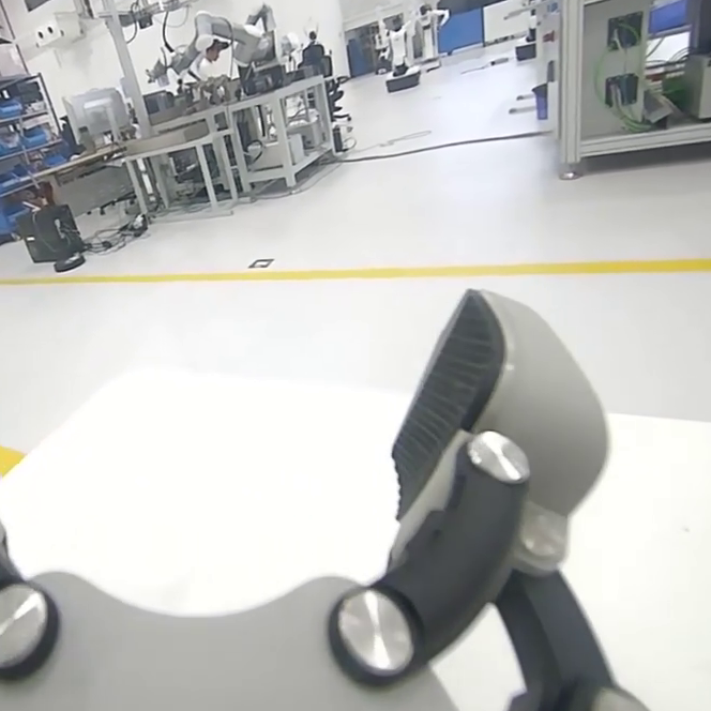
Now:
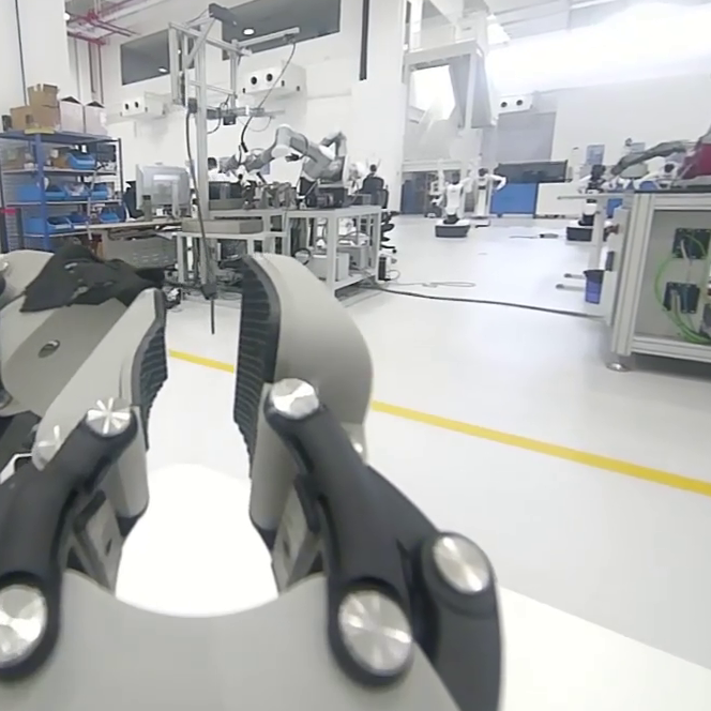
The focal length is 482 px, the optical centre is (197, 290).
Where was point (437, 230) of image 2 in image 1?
[388, 85]
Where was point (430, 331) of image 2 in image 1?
[394, 189]
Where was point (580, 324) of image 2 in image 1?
[535, 144]
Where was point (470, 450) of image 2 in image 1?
[441, 290]
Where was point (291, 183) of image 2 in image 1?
[227, 74]
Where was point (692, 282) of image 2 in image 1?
[629, 71]
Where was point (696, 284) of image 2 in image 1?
[633, 72]
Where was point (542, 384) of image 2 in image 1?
[503, 212]
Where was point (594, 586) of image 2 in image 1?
hidden
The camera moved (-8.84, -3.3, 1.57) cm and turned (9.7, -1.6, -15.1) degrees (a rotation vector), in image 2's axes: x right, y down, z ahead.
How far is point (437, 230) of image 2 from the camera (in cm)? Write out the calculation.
Same point in image 1: (388, 85)
Lens distortion: small
Corrected for the turn = (388, 85) rotated by (-9.7, 1.6, 15.1) degrees = (429, 228)
Shift in x = 429 - 437 = -8 px, too small to triangulate
Estimated depth ~ 640.2 cm
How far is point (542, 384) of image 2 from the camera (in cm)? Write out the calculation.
Same point in image 1: (503, 212)
Lens distortion: small
Corrected for the turn = (503, 212) rotated by (-9.7, 1.6, 15.1) degrees = (522, 378)
Shift in x = 522 - 542 = -20 px
Pixels from centre = 522 - 197 = 325 px
Depth = (focal length * move right - pixels from centre * move ahead) / shift = (482 * (-8.84) - 325 * 1.57) / (-20) = (-4260.88 - 510.25) / (-20) = -4771.13 / (-20) = 238.6 cm
